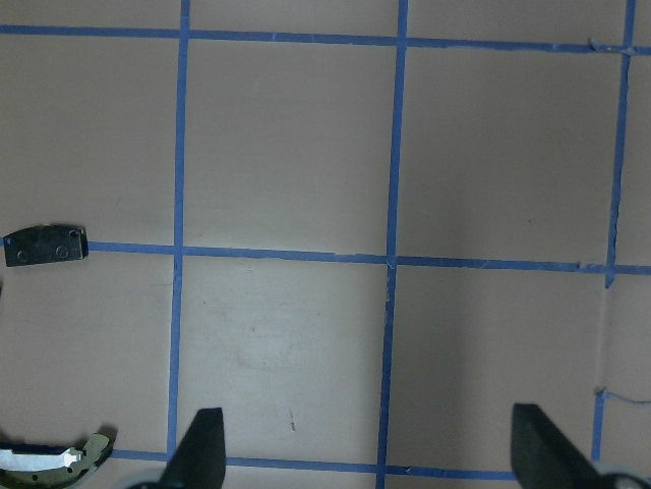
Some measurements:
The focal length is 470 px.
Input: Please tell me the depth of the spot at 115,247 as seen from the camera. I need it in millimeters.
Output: 533
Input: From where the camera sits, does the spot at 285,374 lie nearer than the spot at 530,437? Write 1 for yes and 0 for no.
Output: 0
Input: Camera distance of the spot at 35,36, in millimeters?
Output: 525
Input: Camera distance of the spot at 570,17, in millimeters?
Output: 511
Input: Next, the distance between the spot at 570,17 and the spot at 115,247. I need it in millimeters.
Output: 564
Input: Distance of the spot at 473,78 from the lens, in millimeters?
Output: 516
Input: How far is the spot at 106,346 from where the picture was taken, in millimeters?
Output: 538
